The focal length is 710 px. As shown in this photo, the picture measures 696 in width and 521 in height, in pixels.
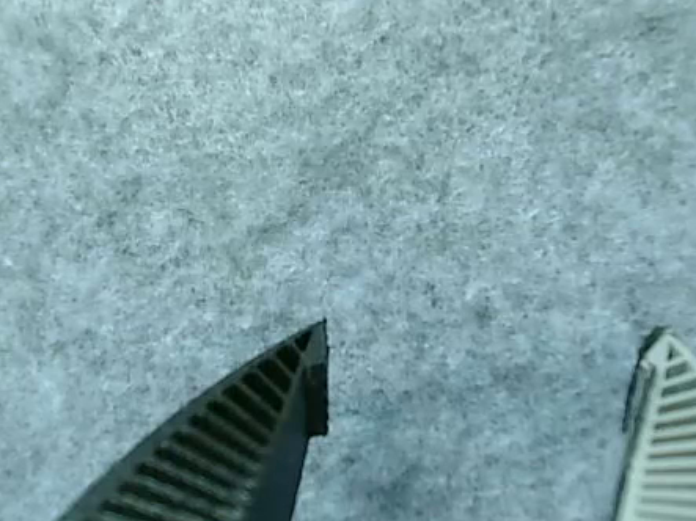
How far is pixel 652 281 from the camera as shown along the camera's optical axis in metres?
0.124

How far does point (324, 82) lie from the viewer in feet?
0.456

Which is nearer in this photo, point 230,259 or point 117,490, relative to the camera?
point 117,490

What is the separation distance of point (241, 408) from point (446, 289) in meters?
0.047

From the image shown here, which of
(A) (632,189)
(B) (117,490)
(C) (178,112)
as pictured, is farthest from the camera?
(C) (178,112)

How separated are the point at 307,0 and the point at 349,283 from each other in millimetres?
57

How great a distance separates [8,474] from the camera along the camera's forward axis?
6.11 inches

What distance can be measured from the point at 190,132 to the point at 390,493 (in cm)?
8.2

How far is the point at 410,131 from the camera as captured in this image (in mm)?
135

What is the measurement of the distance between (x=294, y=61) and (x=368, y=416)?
7.1cm

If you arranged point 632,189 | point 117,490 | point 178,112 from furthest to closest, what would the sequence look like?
point 178,112
point 632,189
point 117,490

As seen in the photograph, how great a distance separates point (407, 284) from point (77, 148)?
7.7cm

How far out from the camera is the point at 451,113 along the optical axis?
0.133 meters

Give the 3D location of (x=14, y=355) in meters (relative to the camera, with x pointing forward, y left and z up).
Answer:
(0.156, 0.072, -0.020)

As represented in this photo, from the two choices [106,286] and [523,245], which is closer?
[523,245]

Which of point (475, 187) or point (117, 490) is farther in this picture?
point (475, 187)

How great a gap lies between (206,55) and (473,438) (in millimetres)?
92

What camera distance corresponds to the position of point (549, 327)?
0.420 feet

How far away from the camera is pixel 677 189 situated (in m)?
0.123

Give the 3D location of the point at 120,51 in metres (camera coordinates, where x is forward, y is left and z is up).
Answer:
(0.150, 0.048, 0.044)

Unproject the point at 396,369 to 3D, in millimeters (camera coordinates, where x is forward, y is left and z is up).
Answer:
(135, -9, -21)

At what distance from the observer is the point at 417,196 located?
135 millimetres

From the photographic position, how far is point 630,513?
0.272ft
